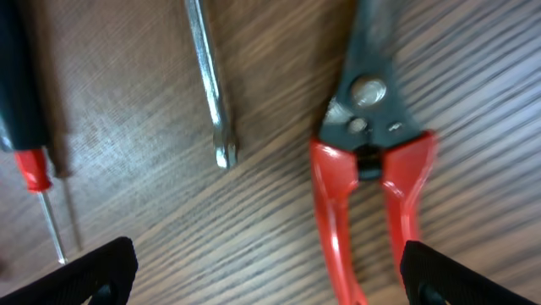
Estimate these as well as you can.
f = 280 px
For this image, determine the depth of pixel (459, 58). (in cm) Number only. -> 11.0
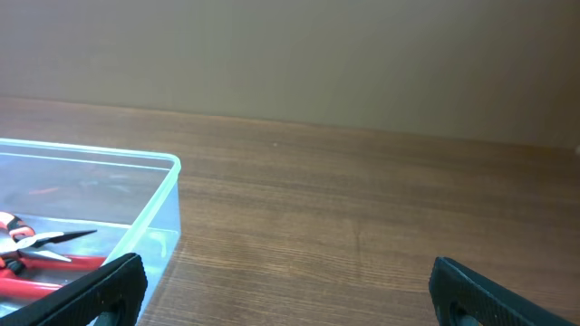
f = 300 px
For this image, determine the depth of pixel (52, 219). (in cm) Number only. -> 34.4
